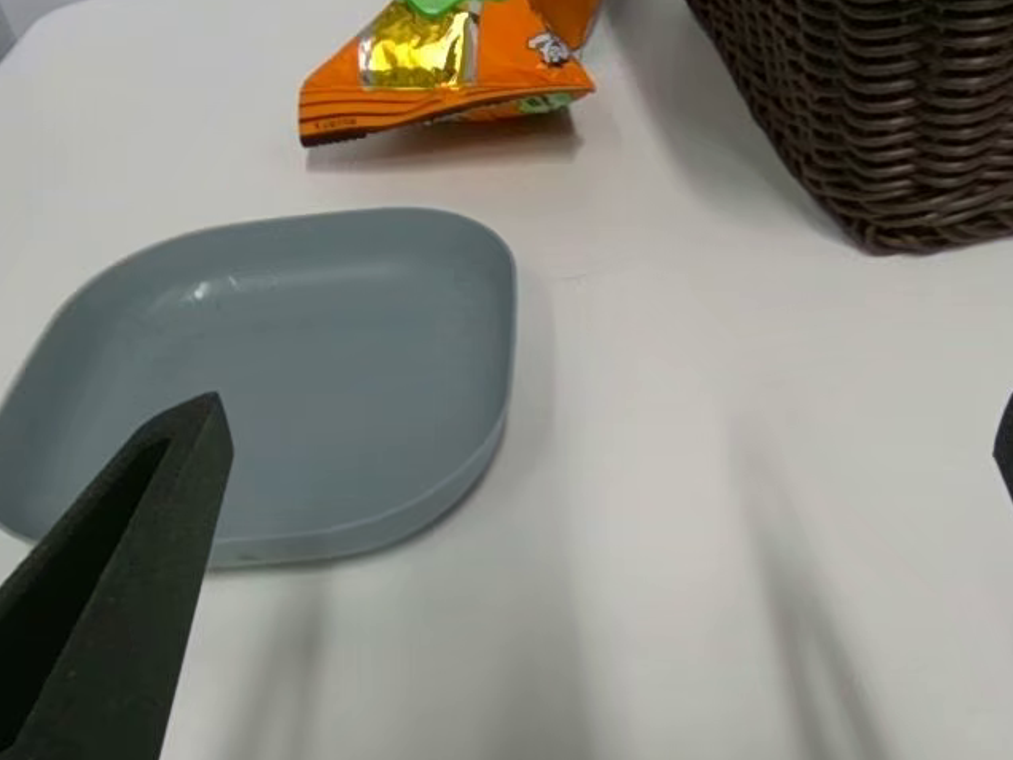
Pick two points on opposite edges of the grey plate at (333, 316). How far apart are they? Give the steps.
Real span ≈ 13.8 cm
Opposite edges: (0, 408), (510, 374)
Span in the image = sqrt((510 - 0)^2 + (408 - 374)^2) = 511 px
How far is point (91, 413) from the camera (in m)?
0.296
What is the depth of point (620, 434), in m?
0.269
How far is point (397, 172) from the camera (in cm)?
39.1
